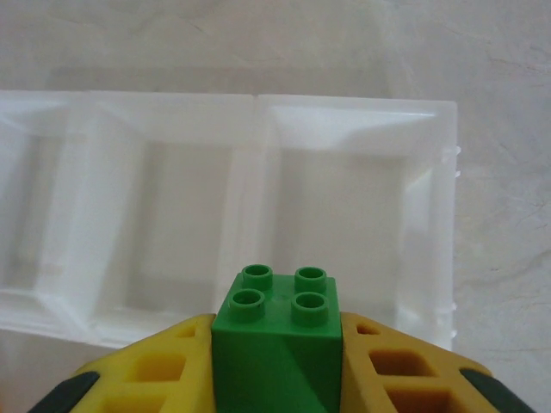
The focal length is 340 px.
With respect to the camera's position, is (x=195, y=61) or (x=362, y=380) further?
(x=195, y=61)

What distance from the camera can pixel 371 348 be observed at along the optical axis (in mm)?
71

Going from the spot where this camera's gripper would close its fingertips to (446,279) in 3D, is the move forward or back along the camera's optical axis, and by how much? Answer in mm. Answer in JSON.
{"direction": "forward", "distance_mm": 92}

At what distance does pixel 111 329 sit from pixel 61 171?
0.115 meters

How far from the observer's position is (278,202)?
0.277 metres

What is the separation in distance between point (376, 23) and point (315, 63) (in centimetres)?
6.4

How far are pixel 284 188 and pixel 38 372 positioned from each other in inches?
10.45

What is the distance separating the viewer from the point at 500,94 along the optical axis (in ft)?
0.882

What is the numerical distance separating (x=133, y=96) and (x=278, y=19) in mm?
163

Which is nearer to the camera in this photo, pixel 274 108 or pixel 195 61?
pixel 274 108

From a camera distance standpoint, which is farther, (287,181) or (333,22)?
(333,22)

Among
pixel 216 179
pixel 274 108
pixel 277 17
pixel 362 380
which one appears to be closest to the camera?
pixel 362 380

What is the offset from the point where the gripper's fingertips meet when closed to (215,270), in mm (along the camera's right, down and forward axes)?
(-47, 17, 185)

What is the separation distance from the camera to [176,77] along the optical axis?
12.42 inches

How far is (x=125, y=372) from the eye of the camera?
62mm

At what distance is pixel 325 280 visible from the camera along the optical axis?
9.6cm

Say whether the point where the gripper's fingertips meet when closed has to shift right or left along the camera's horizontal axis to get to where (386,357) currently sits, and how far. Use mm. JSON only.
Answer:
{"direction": "right", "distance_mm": 23}

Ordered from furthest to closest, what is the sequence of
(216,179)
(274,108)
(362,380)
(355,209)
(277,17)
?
(277,17) > (216,179) > (355,209) > (274,108) > (362,380)

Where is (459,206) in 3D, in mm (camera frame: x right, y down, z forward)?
(145, -1, 260)

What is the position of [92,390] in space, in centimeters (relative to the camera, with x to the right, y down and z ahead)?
(-3.1, 3.1, 5.7)

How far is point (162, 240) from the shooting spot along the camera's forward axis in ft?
0.944

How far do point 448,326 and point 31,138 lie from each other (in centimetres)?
37.2

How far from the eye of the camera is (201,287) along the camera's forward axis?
277 millimetres

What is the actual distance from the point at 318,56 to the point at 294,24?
0.040m

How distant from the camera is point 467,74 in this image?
276 millimetres

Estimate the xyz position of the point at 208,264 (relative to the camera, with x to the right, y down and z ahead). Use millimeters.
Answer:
(-52, 47, 279)

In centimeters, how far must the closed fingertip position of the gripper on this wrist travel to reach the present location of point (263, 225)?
11.7
